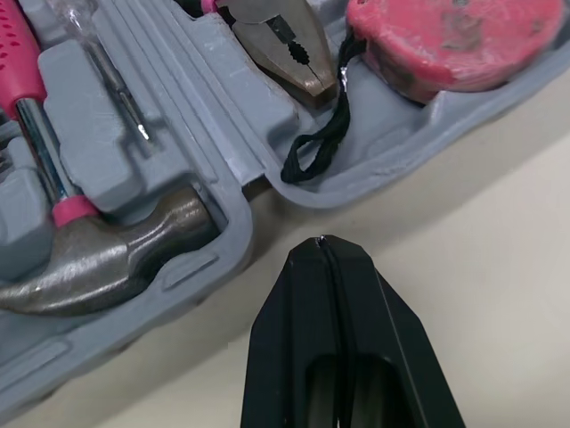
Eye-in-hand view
the tape measure strap @ (317, 147) z-depth (cm):
10.7
distance camera to the spot at pixel (306, 98) (cm):
11.2
the spot at pixel (217, 317) observed depth (cm):
10.7
measured depth of the spot at pixel (433, 69) (cm):
10.5
